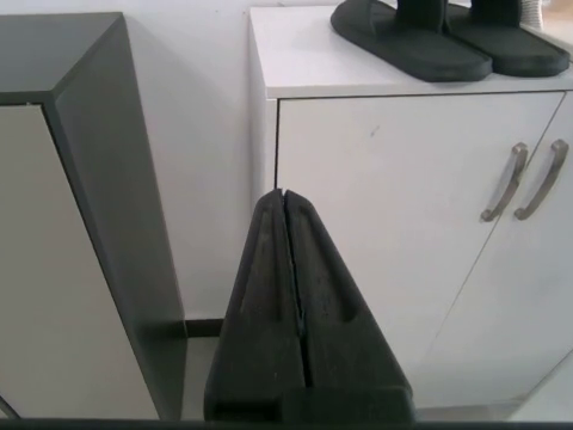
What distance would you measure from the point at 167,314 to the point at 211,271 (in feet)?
0.44

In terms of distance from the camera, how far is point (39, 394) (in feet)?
1.83

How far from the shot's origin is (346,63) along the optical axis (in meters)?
0.34

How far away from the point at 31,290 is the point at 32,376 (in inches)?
8.13

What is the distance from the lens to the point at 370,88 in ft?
0.99

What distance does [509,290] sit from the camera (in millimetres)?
501

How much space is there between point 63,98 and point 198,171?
0.34 meters

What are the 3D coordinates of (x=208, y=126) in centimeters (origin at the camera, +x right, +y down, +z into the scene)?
(-11.8, -13.2, 57.9)

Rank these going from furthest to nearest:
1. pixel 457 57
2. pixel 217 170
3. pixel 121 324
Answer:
pixel 217 170 > pixel 121 324 > pixel 457 57

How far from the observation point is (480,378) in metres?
0.66

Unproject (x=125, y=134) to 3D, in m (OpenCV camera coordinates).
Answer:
(-0.194, -0.097, 0.461)

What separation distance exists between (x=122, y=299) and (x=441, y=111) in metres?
0.37

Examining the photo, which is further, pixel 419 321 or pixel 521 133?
pixel 419 321

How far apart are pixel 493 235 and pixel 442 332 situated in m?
0.18

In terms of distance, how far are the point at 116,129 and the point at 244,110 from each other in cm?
20.3

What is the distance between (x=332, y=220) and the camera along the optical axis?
387 millimetres

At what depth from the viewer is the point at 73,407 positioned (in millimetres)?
596

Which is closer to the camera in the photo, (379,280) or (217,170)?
(379,280)

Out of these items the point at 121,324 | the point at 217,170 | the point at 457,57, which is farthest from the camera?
the point at 217,170

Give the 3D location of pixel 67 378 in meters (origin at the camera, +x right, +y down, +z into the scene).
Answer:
(-0.312, 0.232, 0.531)

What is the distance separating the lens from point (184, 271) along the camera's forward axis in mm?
776

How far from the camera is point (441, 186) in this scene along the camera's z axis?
377 millimetres

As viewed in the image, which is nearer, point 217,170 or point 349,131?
point 349,131
